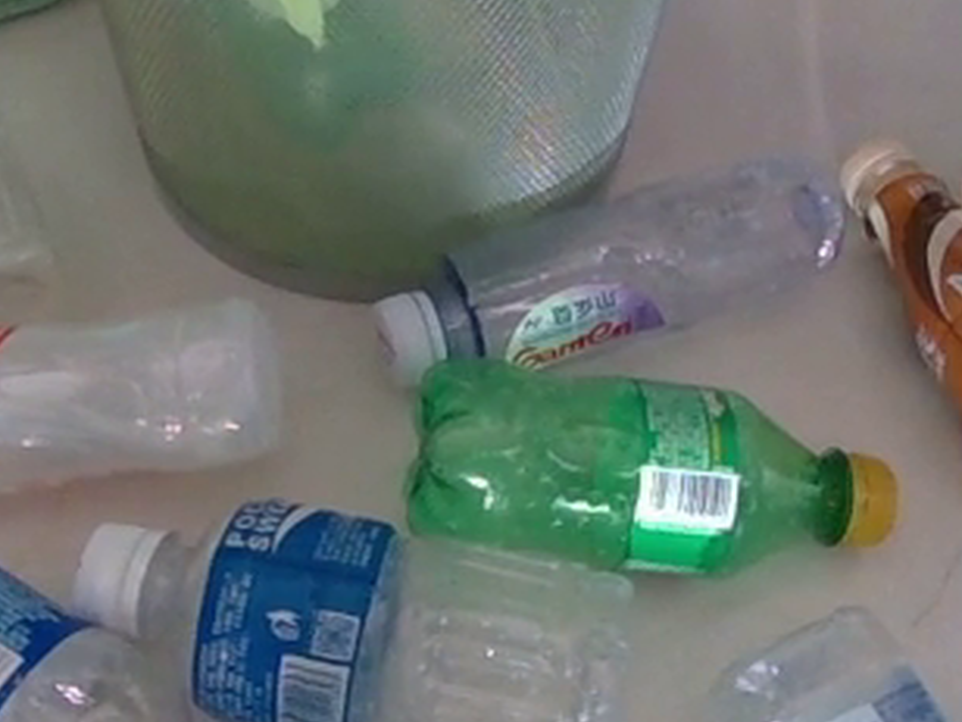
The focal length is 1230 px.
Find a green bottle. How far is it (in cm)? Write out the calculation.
Location: (632, 476)
Opposite edges: (418, 448), (895, 508)
Size in pixels = √((895 − 418)² + (508 − 448)²) = 481 px
True size ≈ 15.8 cm
Distance = focal length × true size ÷ size in pixels = 1230 × 15.8 ÷ 481 = 40.4 cm
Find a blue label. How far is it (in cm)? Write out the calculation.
Location: (292, 611)
Opposite edges: (205, 600), (382, 638)
Size in pixels = √((382 − 205)² + (638 − 600)²) = 181 px
True size ≈ 5.0 cm
Distance = focal length × true size ÷ size in pixels = 1230 × 5.0 ÷ 181 = 34.0 cm
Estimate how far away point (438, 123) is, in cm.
40.9
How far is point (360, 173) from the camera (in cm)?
42.3
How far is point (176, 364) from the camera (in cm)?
38.9
